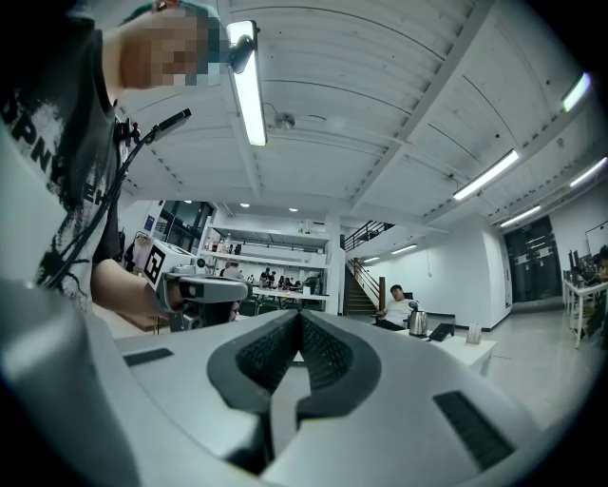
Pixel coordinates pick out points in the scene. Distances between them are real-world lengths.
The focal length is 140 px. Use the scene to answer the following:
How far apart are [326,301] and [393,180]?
7.763 ft

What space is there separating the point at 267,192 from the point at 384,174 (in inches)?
85.06

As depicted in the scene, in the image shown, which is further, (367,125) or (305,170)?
(305,170)

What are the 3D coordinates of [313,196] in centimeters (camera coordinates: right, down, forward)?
(24.2, -91.7, 287.4)

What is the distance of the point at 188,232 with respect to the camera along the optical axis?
18.803 feet

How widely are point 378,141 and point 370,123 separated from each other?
0.289 m

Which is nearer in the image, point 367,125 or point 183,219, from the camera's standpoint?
point 367,125

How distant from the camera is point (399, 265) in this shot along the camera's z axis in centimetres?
517.7

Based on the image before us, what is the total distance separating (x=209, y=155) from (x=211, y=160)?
0.108 metres

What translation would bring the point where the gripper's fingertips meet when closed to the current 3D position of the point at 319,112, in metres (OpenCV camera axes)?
(0.203, -1.493, 1.183)

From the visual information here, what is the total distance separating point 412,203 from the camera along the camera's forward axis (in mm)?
2588

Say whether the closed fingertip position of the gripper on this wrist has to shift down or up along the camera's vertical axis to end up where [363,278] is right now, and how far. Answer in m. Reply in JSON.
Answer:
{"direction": "down", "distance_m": 1.553}

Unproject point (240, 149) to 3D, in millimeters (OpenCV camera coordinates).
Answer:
(-815, -1211, 1636)

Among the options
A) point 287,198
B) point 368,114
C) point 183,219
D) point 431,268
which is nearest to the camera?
point 368,114

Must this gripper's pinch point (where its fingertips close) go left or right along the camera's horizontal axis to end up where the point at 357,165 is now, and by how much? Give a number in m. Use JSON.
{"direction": "right", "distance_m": 0.859}

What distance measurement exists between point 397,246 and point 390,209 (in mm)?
3005

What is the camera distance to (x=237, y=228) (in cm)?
205.7

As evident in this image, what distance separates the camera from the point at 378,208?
2955 millimetres

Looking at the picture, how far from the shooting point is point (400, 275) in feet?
16.534

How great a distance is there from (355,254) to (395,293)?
4.652 metres

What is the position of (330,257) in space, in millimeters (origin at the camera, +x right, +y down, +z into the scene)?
(494, 289, 2501)

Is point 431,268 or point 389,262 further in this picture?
point 389,262

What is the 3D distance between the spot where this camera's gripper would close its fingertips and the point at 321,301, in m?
2.499

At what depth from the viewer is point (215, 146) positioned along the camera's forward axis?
68.86 inches

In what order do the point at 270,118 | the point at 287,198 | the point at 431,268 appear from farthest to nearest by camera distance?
the point at 431,268 > the point at 287,198 > the point at 270,118

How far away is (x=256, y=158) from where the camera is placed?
1990mm

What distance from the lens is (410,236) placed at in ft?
13.844
